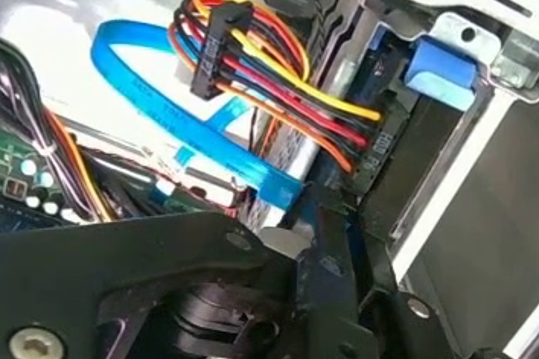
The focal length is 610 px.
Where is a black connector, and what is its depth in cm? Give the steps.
Position in the image: (230, 15)
Opposite edges: (208, 100), (234, 3)
Apparent size = sqrt((234 - 208)**2 + (100 - 3)**2) = 100 px
Real size ~ 2.5 cm
Distance from the camera = focal length * real size / apparent size = 610 * 2.5 / 100 = 15.2 cm
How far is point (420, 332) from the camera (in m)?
0.117
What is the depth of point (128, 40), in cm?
16.9
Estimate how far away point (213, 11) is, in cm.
14.9
